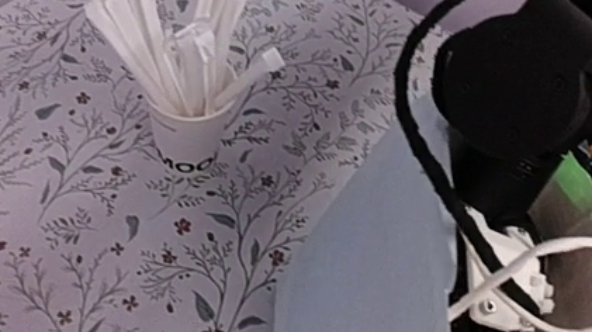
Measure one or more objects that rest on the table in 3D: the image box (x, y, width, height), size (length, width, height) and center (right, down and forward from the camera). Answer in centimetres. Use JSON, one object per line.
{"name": "white paper cup", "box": [149, 101, 86, 75], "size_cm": [7.0, 2.0, 9.8], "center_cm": [-10.5, -1.3, 45.2]}

